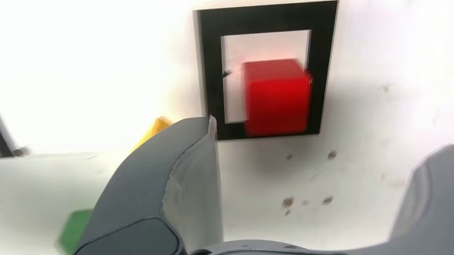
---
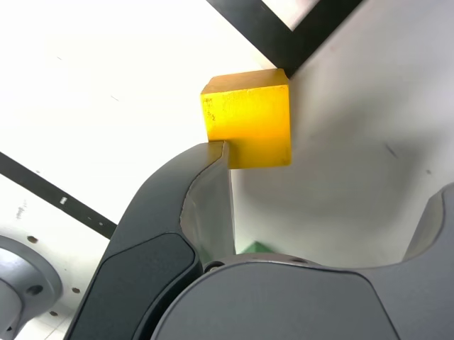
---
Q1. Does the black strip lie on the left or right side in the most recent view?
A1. left

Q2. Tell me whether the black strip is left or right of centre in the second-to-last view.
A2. right

